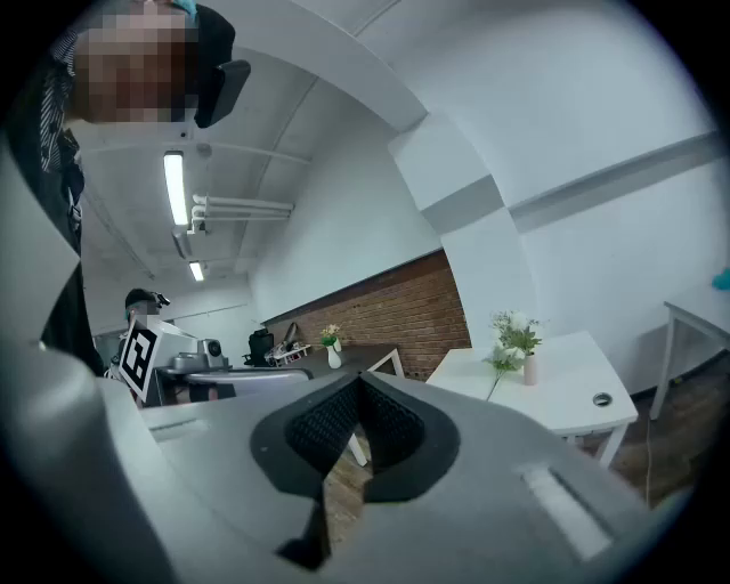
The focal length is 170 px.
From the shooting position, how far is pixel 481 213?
0.750 metres

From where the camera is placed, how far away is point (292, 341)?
9.209ft

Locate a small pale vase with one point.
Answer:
[529, 368]

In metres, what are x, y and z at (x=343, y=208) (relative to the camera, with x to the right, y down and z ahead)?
(-0.182, -0.747, 1.509)

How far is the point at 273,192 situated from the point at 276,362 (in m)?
2.511

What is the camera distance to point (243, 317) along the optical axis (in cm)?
431.2

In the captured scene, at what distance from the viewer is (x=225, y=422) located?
0.044m

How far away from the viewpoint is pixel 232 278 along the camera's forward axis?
4.271 metres

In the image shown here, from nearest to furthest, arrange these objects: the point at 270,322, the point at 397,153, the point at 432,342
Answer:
1. the point at 397,153
2. the point at 432,342
3. the point at 270,322

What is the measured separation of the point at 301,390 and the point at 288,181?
2.583 m

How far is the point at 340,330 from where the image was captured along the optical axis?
208.7 centimetres

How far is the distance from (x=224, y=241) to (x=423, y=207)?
357.4 centimetres

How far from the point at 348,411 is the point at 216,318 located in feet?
18.172

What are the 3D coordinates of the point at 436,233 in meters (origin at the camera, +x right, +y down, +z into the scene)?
(0.460, -0.347, 1.008)

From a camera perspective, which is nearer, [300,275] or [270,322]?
[300,275]

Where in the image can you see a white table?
[565, 388]

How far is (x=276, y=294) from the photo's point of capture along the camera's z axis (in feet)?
9.957

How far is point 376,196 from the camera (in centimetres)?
125.1

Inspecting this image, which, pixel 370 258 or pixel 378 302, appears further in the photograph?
pixel 378 302
